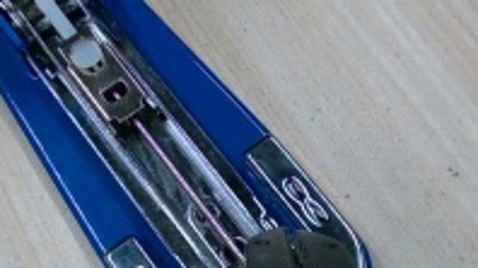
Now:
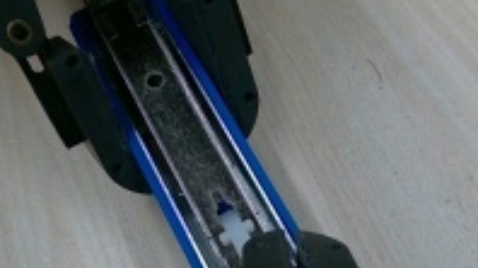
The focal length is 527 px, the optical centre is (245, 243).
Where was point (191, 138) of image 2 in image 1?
moved
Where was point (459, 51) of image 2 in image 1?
out of view
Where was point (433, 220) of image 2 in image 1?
out of view
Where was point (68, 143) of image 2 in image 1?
moved
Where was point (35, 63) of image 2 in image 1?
out of view
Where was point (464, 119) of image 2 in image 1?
out of view
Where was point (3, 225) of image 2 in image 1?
out of view
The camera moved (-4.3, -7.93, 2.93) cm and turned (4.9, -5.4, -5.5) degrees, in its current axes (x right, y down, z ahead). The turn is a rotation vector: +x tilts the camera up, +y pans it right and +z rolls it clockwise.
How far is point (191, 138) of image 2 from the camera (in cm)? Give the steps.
Match in image 1: it moved, so can't triangulate
Depth by eye ≈ 12.7 cm
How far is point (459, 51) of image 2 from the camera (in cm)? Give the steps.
Match in image 1: out of view, so can't triangulate
Depth by eye ≈ 16.7 cm
